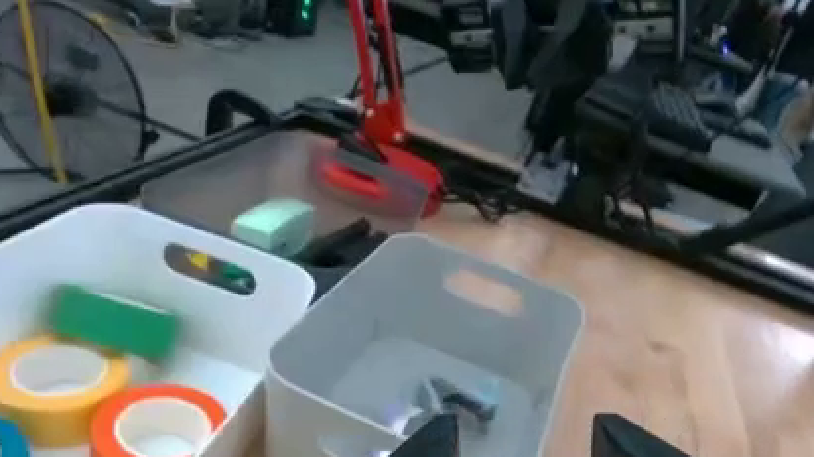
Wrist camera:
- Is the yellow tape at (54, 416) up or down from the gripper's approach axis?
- The gripper should go down.
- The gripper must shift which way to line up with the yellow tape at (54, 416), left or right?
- The yellow tape at (54, 416)? left.
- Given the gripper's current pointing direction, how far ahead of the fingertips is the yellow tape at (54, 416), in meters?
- About 0.163 meters along the axis.
